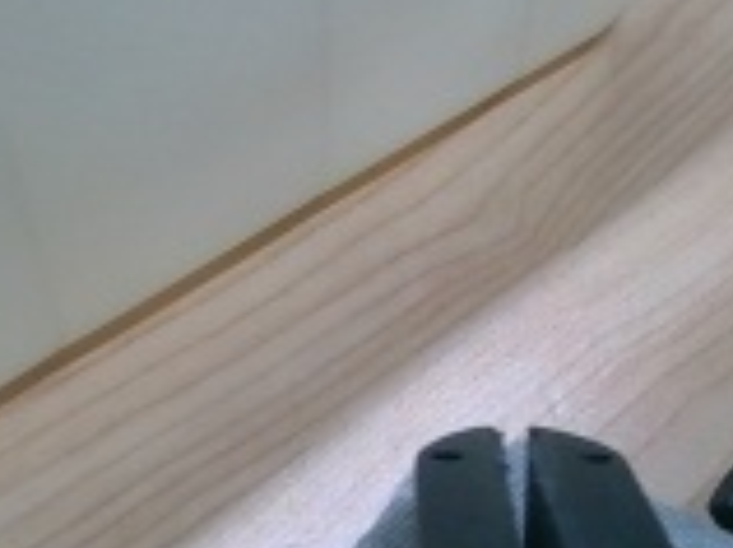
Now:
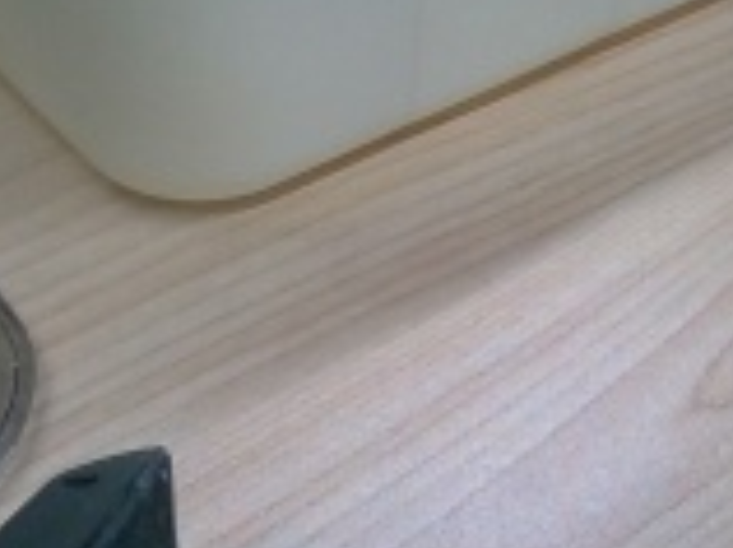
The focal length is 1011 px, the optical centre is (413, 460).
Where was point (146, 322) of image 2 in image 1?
out of view
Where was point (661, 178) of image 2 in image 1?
out of view
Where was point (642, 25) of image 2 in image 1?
[135, 312]
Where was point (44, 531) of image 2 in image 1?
on the gripper
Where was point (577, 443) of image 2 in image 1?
out of view
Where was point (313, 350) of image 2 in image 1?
out of view
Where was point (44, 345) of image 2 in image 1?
out of view
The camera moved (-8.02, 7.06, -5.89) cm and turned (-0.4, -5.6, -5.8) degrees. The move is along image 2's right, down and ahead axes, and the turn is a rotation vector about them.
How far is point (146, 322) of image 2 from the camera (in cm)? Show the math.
Same point in image 1: out of view, so can't triangulate
Depth ≈ 16.8 cm
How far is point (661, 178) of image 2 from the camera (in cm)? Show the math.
Same point in image 1: out of view, so can't triangulate
Depth ≈ 19.9 cm
